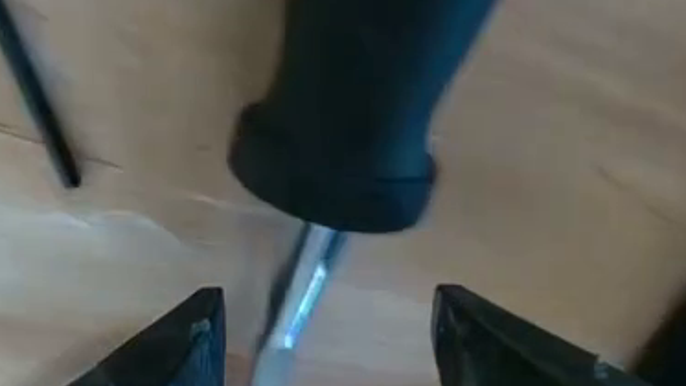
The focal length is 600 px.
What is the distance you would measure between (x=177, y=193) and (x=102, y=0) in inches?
1.40

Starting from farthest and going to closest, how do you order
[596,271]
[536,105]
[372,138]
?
[596,271], [536,105], [372,138]

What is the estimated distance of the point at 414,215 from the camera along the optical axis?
0.104 meters

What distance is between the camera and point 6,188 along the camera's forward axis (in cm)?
10.0

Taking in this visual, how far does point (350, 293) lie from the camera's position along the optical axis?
12.5 centimetres

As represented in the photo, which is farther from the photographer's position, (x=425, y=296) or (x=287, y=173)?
(x=425, y=296)

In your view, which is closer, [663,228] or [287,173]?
[287,173]

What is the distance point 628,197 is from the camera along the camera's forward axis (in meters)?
0.131

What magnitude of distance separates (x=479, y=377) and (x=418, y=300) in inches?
1.43

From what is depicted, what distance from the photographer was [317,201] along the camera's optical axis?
0.314 ft

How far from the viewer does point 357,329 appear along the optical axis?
0.130 metres

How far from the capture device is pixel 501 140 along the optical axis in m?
0.118

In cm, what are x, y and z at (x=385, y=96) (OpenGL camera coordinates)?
(0.6, 1.4, -9.1)

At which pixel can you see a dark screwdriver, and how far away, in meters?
(405,15), 0.085 meters

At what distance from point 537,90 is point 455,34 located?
0.106 ft

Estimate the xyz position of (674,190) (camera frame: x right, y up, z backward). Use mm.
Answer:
(69, 0, -132)

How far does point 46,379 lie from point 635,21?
13.4 cm

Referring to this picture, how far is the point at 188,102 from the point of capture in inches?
3.98
